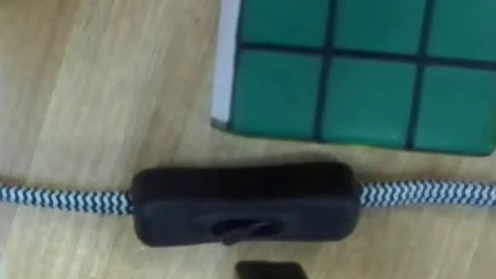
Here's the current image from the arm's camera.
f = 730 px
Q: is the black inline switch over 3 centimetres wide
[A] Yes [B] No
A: [B]
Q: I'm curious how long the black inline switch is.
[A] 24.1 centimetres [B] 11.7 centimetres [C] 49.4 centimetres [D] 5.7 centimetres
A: [D]
